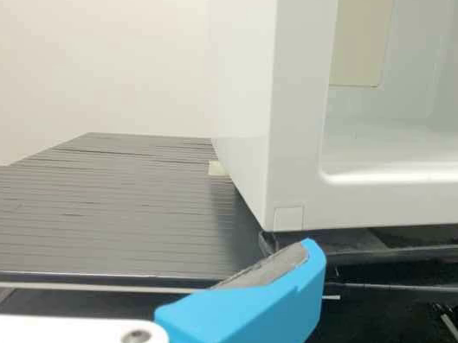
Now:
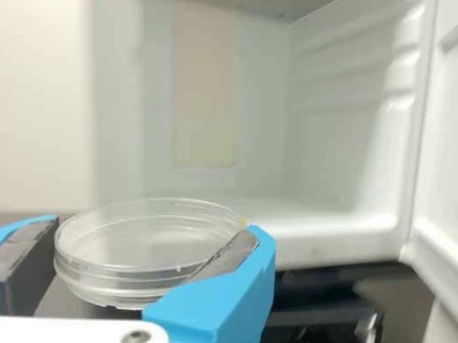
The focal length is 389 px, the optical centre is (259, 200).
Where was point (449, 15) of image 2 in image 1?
out of view
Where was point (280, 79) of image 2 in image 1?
out of view
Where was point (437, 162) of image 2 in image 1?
out of view
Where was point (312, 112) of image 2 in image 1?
out of view
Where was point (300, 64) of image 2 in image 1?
out of view
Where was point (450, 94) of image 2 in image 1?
out of view
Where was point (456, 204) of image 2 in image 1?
out of view
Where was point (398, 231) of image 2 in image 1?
out of view
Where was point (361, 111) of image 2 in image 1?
out of view
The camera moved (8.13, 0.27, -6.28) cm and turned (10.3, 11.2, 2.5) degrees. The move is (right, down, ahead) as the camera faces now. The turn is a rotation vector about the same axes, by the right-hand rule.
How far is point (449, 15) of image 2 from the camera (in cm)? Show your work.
Match in image 1: out of view, so can't triangulate
Estimated depth ≈ 35.8 cm
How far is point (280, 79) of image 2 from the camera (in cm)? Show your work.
Match in image 1: out of view, so can't triangulate
Estimated depth ≈ 61.3 cm
